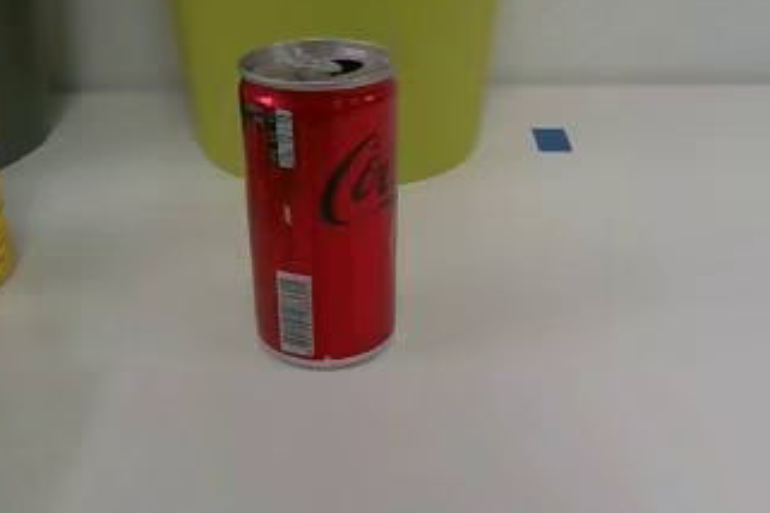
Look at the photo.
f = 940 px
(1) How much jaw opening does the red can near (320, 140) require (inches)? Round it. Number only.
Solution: 2
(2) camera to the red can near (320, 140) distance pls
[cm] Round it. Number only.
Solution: 29
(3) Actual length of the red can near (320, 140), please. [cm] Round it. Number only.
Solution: 11
